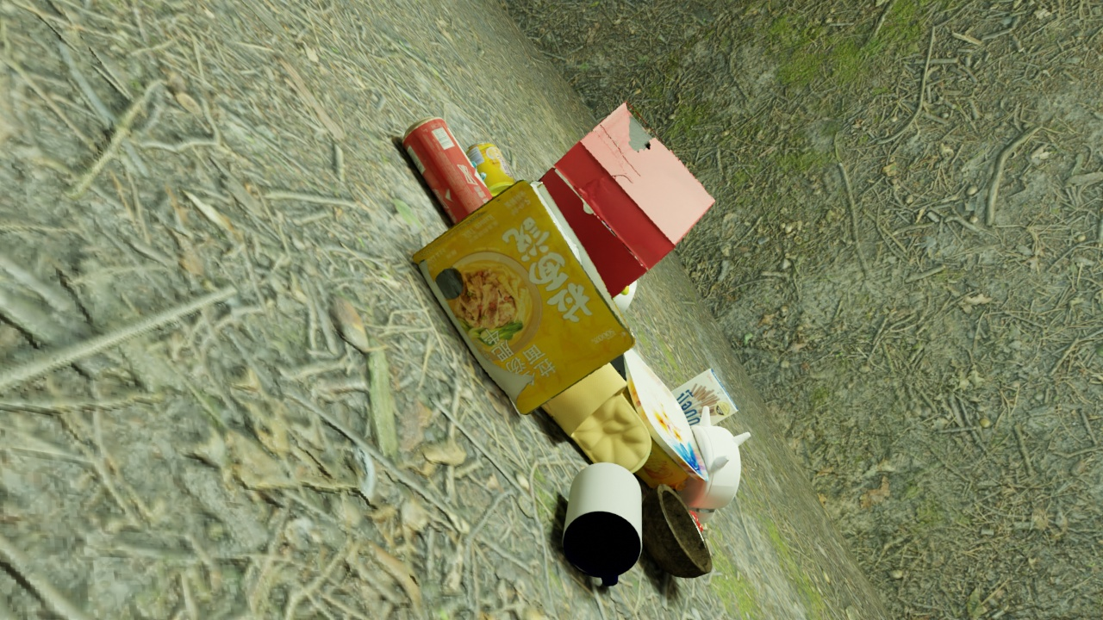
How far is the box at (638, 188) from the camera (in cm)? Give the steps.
Endpoints: (574, 145), (669, 252)
Physical size ≈ 21.7 cm
Size in pixels = √((669 - 574)² + (252 - 145)²) = 143 px
Focal length ≈ 790 px
Distance from the camera = focal length × physical size / size in pixels = 790 × 21.7 / 143 = 119.9 cm
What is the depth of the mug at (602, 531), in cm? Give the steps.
Endpoints: (605, 462), (602, 585)
Physical size ≈ 13.0 cm
Size in pixels = √((605 - 602)² + (585 - 462)²) = 123 px
Distance from the camera = focal length × physical size / size in pixels = 790 × 13.0 / 123 = 83.5 cm
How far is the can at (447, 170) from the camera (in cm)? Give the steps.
Endpoints: (416, 122), (474, 210)
Physical size ≈ 14.5 cm
Size in pixels = √((474 - 416)² + (210 - 122)²) = 105 px
Distance from the camera = focal length × physical size / size in pixels = 790 × 14.5 / 105 = 109.1 cm
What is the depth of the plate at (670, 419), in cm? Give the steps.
Endpoints: (631, 349), (678, 488)
Physical size ≈ 21.1 cm
Size in pixels = √((678 - 631)² + (488 - 349)²) = 147 px
Distance from the camera = focal length × physical size / size in pixels = 790 × 21.1 / 147 = 113.4 cm
